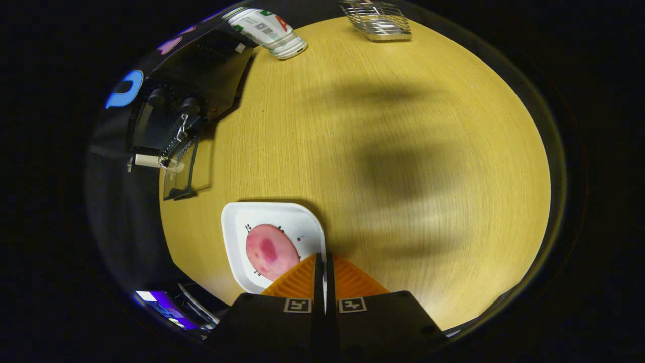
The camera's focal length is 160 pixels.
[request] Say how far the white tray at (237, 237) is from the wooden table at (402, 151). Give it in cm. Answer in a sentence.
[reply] The estimated distance from the wooden table at (402, 151) to the white tray at (237, 237) is 23.0 cm.
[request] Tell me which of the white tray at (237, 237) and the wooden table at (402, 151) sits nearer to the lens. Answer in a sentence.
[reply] Comparing the white tray at (237, 237) with the wooden table at (402, 151), the nearer to the camera is the wooden table.
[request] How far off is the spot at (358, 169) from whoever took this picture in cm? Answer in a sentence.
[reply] The spot at (358, 169) lies at roughly 14.8 cm from the camera.
